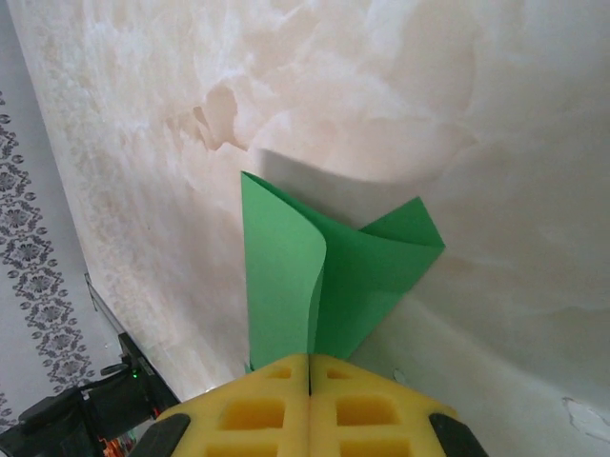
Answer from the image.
Input: How far is it from the spot at (143,391) over to the spot at (516,399) (centimetres)? Leave out the unit.
Output: 43.5
Input: is the camera less than 30 centimetres away from the spot at (143,391)
Output: No
Input: Tell me how far into the scene the spot at (99,228) sits, measured from the camera. Answer in centimetres. Leave out the unit.
Output: 44.7
Input: Find the depth of the spot at (356,48). Answer in centimetres. Leave out the unit.
Output: 9.9
Input: Estimate how far from the lens the spot at (371,91) is. Answer in centimetres. Leave out the unit.
Output: 10.0
Input: Estimate the camera's range to the spot at (472,409). Answer in centimetres. Leave out the unit.
Output: 10.5
